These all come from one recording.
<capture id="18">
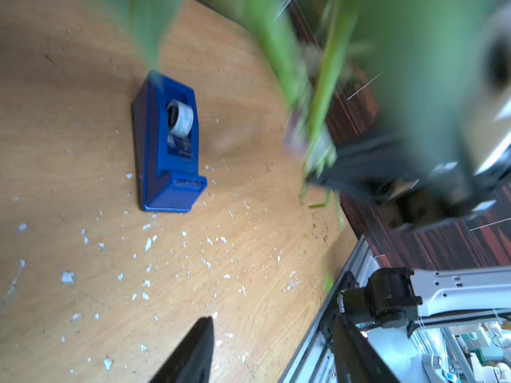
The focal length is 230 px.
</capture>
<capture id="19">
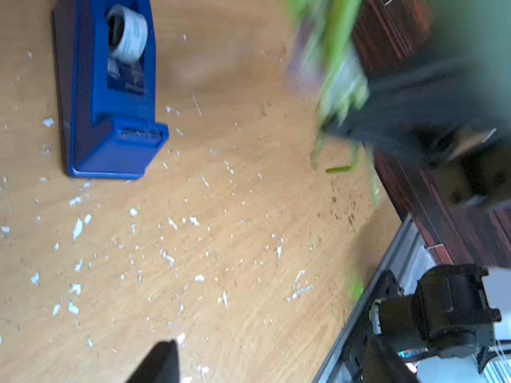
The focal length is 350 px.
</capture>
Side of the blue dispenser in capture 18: left.
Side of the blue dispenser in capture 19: left.
